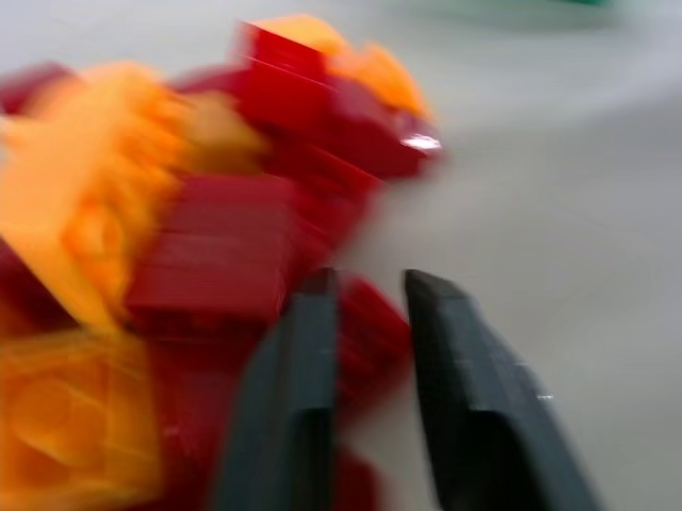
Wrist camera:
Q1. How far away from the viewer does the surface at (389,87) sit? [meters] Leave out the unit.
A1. 0.167

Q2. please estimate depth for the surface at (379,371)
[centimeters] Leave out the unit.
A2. 9.6

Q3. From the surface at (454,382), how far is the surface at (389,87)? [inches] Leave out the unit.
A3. 5.3

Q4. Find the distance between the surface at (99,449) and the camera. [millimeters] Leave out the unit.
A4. 82

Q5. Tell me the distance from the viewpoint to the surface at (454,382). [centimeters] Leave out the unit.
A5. 6.5

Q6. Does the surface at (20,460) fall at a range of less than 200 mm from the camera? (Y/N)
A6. Y

